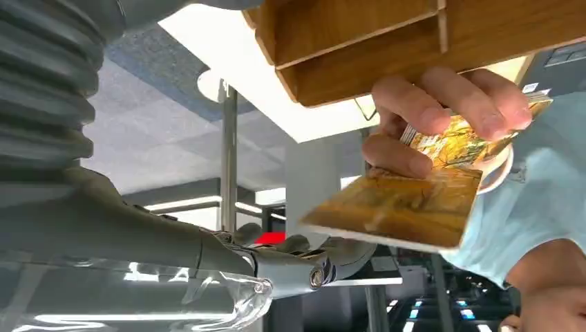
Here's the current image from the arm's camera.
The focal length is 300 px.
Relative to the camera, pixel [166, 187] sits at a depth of 359 cm.
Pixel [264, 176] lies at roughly 335 cm from the camera.
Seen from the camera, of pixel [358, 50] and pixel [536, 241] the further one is pixel [536, 241].
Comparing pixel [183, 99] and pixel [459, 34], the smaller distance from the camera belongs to pixel [459, 34].
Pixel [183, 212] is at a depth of 329 cm.
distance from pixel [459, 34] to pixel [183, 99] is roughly 190 cm
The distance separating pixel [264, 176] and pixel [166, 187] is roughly 124 cm.
